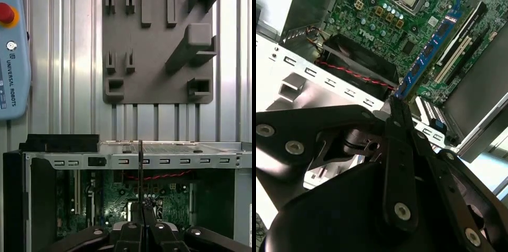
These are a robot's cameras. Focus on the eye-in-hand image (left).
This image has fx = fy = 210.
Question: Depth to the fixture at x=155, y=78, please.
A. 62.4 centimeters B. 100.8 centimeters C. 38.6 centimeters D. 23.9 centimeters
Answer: C.

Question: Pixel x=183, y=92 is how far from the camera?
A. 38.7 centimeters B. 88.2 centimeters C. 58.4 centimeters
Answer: A.

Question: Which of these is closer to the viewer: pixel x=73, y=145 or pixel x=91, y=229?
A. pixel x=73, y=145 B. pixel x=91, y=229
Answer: B.

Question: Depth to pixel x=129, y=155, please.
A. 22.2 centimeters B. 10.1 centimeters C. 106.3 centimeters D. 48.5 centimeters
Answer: A.

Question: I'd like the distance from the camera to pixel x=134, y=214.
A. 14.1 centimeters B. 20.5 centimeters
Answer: A.

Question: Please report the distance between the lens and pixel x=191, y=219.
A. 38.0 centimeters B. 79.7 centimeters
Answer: A.

